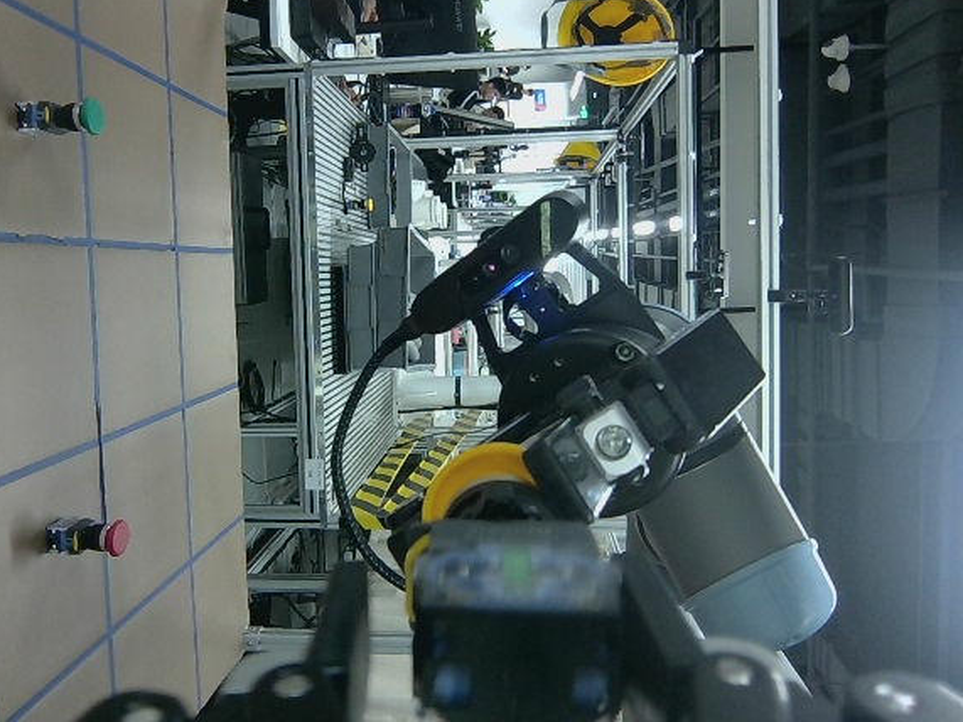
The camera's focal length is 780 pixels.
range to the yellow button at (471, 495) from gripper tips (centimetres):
6.9
